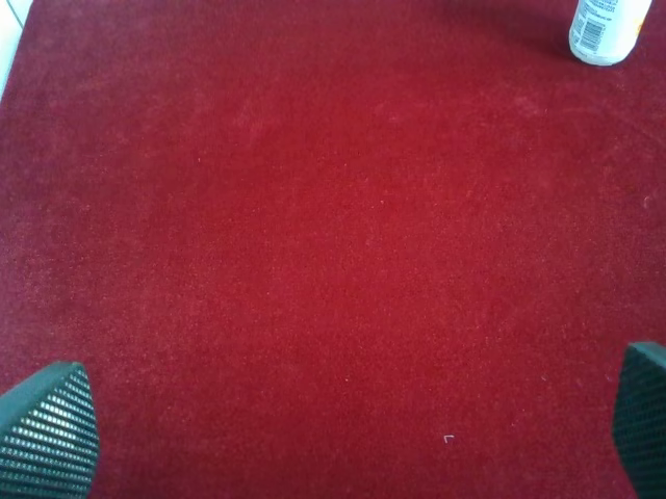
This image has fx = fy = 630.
Does the spot at (10, 16) sit beyond the 41 centimeters mark from the camera? Answer yes or no.
=> yes
What distance separates the spot at (10, 16) from the spot at (635, 181)? (in cm) Just the number.
=> 52.6
Find the depth of the spot at (635, 181). (in cm) Just the number.
=> 44.2
Of the spot at (80, 440) and the spot at (545, 303), which is a longer way from the camera?
=> spot at (545, 303)
Determine whether the spot at (58, 179) is located at a distance greater than 100 centimeters from the camera. Answer yes or no.
=> no
What's the camera's distance to the spot at (232, 84)? (in cm) Just the number.
=> 51.2
Distance of the spot at (642, 150) from the lens? (in cm) Just the number.
=> 45.6
Please give distance of the spot at (232, 84) from the spot at (58, 179). (in cm) Just the number.
=> 15.1
